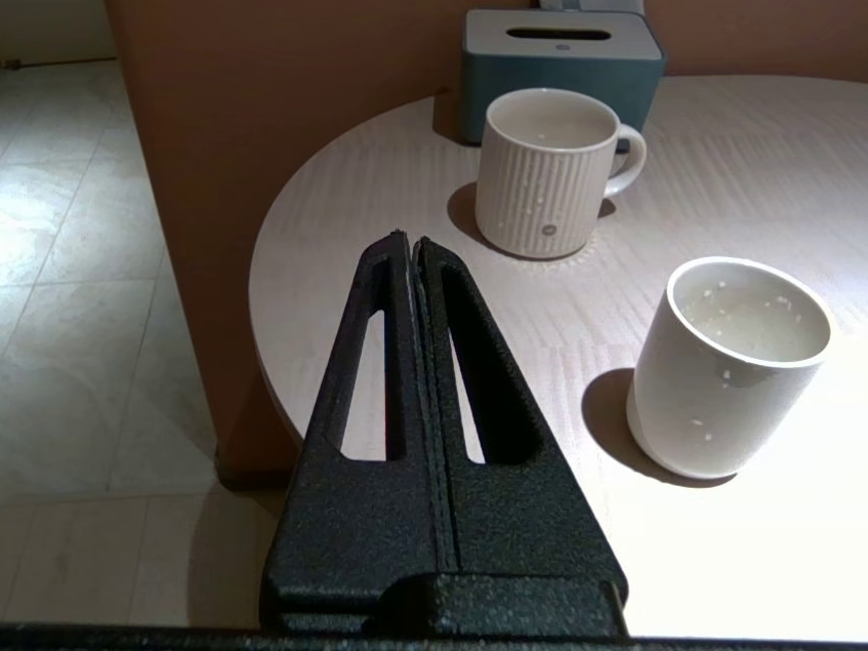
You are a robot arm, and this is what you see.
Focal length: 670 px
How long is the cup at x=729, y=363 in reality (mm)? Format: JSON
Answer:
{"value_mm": 118}
